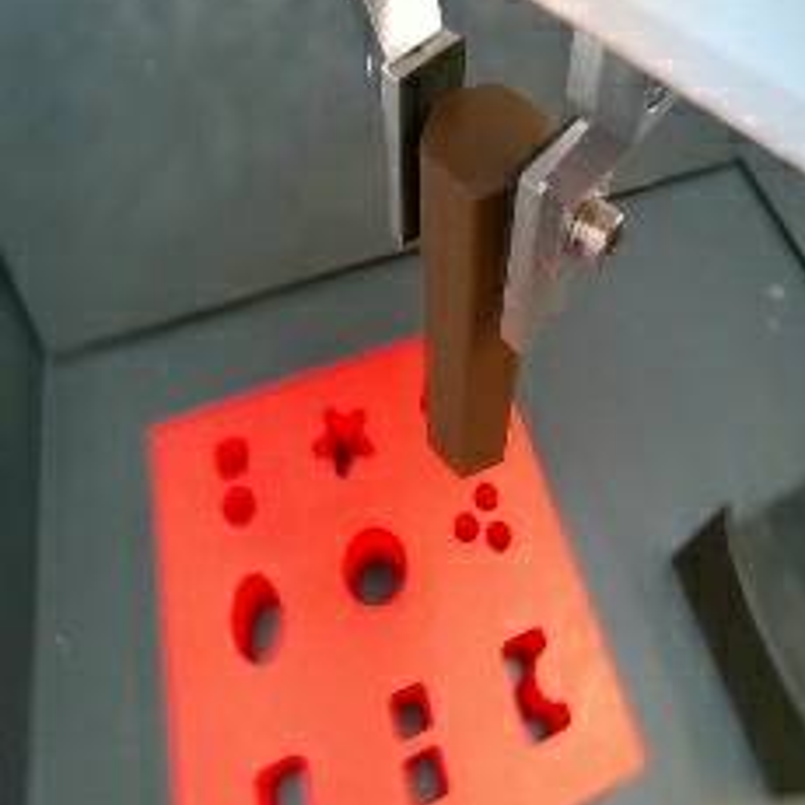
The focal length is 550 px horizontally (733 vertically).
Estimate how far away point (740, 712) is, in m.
0.34
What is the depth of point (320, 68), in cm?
42.2
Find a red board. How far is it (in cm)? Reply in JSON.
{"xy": [292, 516], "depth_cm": 32.8}
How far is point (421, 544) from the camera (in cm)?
32.6
